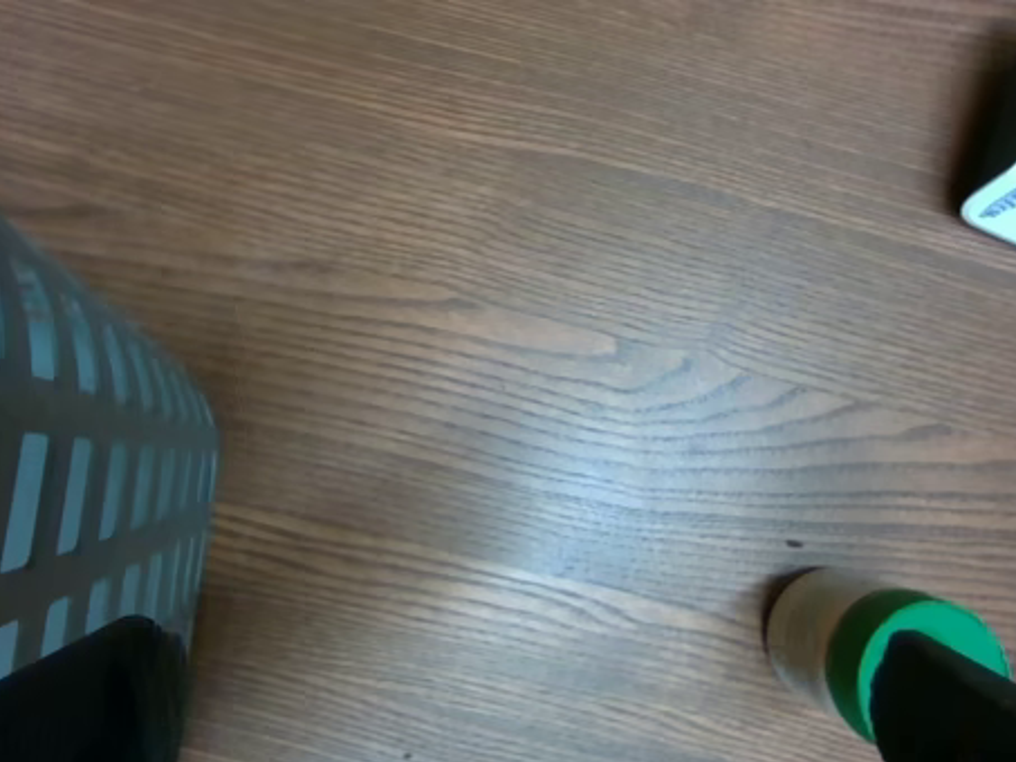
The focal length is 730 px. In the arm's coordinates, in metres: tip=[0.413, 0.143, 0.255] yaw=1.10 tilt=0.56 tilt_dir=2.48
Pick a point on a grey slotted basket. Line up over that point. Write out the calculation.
Grey slotted basket: pixel (128, 507)
Spot straight below the gripper: (456, 527)
Error right in the image ≈ -0.100 m
Error up in the image ≈ 0.014 m
Image right, in the arm's axes = (cos(yaw), sin(yaw)) = (cos(1.10), sin(1.10)) = (0.454, 0.891)
Image up, in the arm's axes = (-sin(yaw), cos(yaw)) = (-0.891, 0.454)
Move = error right × image right + error up × image up = -0.100 × (0.454, 0.891) + 0.014 × (-0.891, 0.454) = (-0.058, -0.083) m
New position = tip + move = (0.413, 0.143) + (-0.058, -0.083) = (0.355, 0.060) m
Length of the move = √((-0.058)² + (-0.083)²) = 0.101 m
Lined up before the move (within 0.02 m)? 0.101 ≥ 0.02, so no
